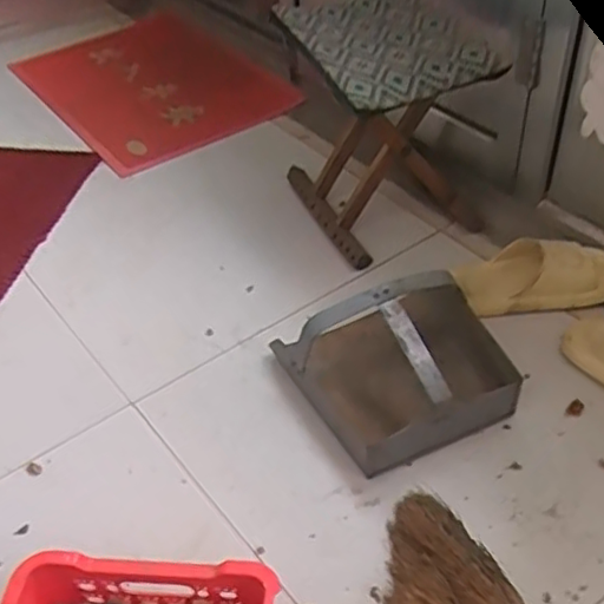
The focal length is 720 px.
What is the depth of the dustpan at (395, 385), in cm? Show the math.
Endpoints: (324, 423), (482, 322)
Actual span ≈ 25.2 cm
Span in the image = sqrt((482 - 324)^2 + (423 - 322)^2) = 188 px
Depth = focal length * actual span / span in the image = 720 * 25.2 / 188 = 96.5 cm
